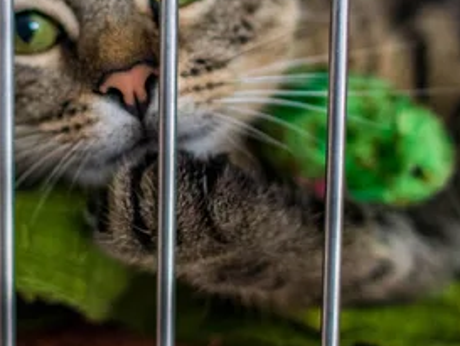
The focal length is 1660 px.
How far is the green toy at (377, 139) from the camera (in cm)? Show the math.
Endpoints: (269, 105), (451, 178)
Physical size ≈ 3.7 cm
Size in pixels = √((451 − 269)² + (178 − 105)²) = 196 px
Distance = focal length × physical size / size in pixels = 1660 × 3.7 / 196 = 31.3 cm
